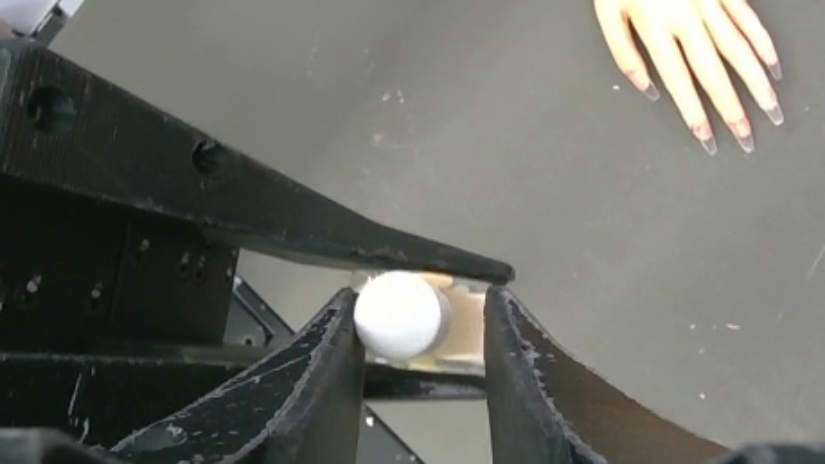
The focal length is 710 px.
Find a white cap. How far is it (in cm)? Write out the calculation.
Position in the image: (399, 313)
Endpoints: (366, 284), (430, 347)
Apparent size = sqrt((430 - 366)^2 + (347 - 284)^2) = 90 px
Real size ≈ 1.9 cm
Distance = focal length * real size / apparent size = 710 * 1.9 / 90 = 15.0 cm
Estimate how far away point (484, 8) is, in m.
0.52
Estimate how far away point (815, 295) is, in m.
0.45
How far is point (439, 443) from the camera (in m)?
0.49
